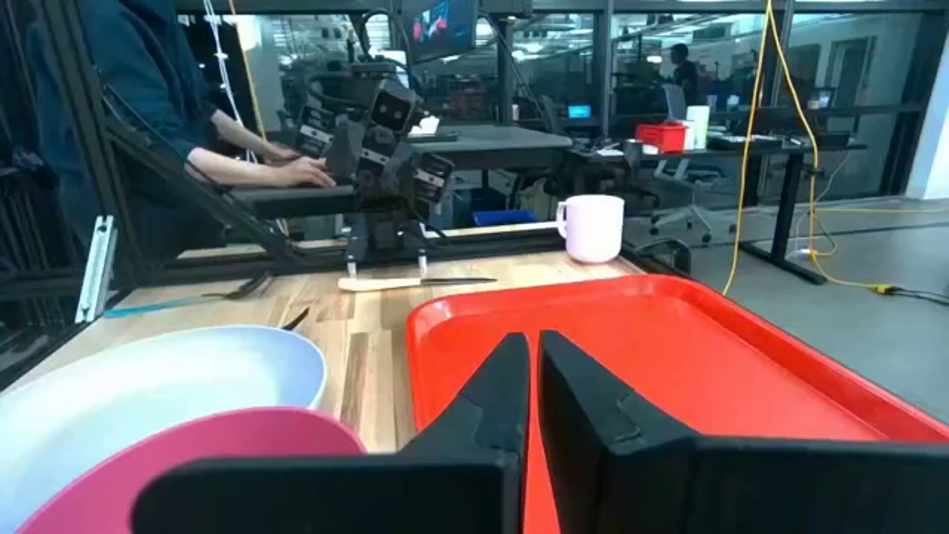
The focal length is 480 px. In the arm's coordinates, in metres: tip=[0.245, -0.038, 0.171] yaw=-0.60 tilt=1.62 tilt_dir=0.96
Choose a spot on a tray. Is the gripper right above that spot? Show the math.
Tray: pixel (668, 373)
Spot straight below the gripper: below the image
Offset right in the image ≈ 0.150 m
Offset up in the image ≈ 0.291 m
Image right, in the arm's axes = (cos(yaw), sin(yaw)) = (cos(-0.60), sin(-0.60)) = (0.825, -0.565)
Image up, in the arm's axes = (-sin(yaw), cos(yaw)) = (0.565, 0.825)
Move = offset right × image right + offset up × image up = 0.150 × (0.825, -0.565) + 0.291 × (0.565, 0.825) = (0.288, 0.155) m
Goal = tip + move = (0.245, -0.038) + (0.288, 0.155) = (0.533, 0.117) m
Distance to move = √(0.288² + 0.155²) = 0.327 m
Lined up (within 0.02 m)? 0.327 ≥ 0.02, so no
